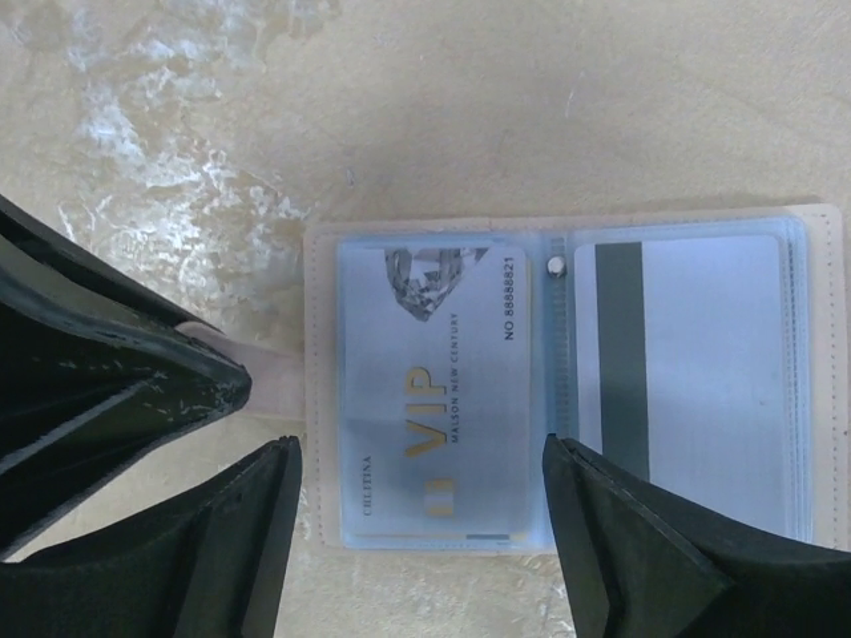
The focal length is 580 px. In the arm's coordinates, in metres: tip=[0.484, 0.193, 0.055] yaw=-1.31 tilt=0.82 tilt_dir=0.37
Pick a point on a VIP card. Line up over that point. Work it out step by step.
VIP card: pixel (434, 398)
Going straight down, the gripper lands at: (438, 409)
Offset right in the picture: about -0.001 m
Offset up in the picture: about 0.003 m
Picture right, in the arm's axes = (cos(yaw), sin(yaw)) = (cos(-1.31), sin(-1.31)) = (0.258, -0.966)
Picture up, in the arm's axes = (-sin(yaw), cos(yaw)) = (0.966, 0.258)
Move = offset right * picture right + offset up * picture up = -0.001 * (0.258, -0.966) + 0.003 * (0.966, 0.258) = (0.003, 0.002) m
New position = tip + move = (0.484, 0.193) + (0.003, 0.002) = (0.487, 0.195) m
Distance to move = sqrt(0.003^2 + 0.002^2) = 0.004 m
Lined up already (within 0.02 m)? 0.004 < 0.02, so yes
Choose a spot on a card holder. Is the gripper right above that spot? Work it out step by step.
Card holder: pixel (826, 386)
Going straight down, the gripper lands at: (438, 409)
Offset right in the picture: about 0.118 m
Offset up in the picture: about 0.008 m
Picture right, in the arm's axes = (cos(yaw), sin(yaw)) = (cos(-1.31), sin(-1.31)) = (0.258, -0.966)
Picture up, in the arm's axes = (-sin(yaw), cos(yaw)) = (0.966, 0.258)
Move = offset right * picture right + offset up * picture up = 0.118 * (0.258, -0.966) + 0.008 * (0.966, 0.258) = (0.038, -0.112) m
New position = tip + move = (0.484, 0.193) + (0.038, -0.112) = (0.522, 0.081) m
Distance to move = sqrt(0.038^2 + (-0.112)^2) = 0.118 m
Lined up (within 0.02 m)? 0.118 >= 0.02, so no
